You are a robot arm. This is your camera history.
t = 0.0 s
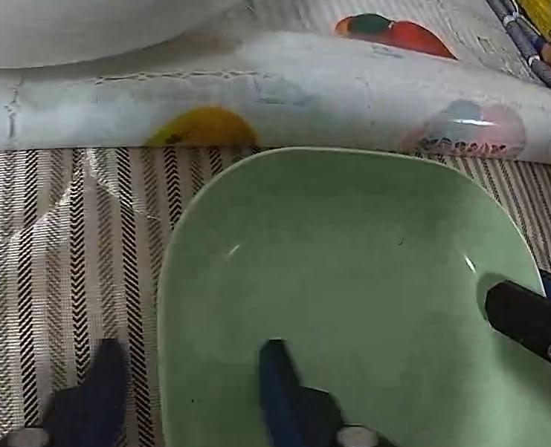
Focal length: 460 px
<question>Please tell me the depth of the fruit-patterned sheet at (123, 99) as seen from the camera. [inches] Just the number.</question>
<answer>5.2</answer>
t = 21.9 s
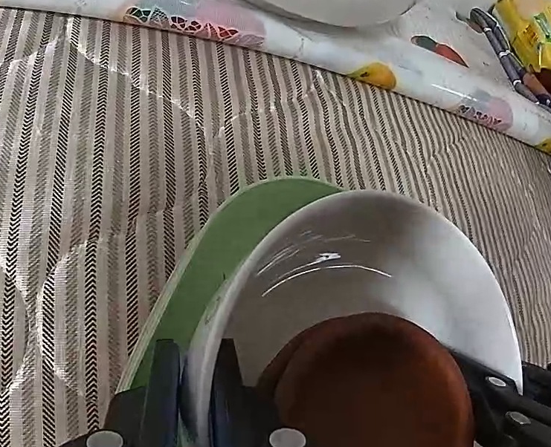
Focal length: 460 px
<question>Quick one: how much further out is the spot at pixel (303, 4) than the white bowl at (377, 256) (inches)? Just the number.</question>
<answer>3.1</answer>
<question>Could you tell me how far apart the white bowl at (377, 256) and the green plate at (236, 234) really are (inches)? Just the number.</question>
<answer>2.0</answer>
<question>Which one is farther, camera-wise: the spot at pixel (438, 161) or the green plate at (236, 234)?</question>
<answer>spot at pixel (438, 161)</answer>
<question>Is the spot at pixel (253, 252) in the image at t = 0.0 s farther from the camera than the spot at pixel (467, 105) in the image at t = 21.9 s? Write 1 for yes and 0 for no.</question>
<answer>0</answer>
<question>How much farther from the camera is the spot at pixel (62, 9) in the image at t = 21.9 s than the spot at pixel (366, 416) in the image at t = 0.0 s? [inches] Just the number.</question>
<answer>2.2</answer>
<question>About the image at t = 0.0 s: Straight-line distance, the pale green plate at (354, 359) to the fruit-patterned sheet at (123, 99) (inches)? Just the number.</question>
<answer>4.3</answer>
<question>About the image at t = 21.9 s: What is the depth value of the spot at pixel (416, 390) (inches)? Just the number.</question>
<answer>5.2</answer>
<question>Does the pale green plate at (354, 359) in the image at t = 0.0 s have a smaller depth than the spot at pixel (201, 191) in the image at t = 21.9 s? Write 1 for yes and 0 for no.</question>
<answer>1</answer>
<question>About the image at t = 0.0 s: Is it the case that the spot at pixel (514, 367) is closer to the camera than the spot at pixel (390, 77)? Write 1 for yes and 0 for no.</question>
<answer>1</answer>
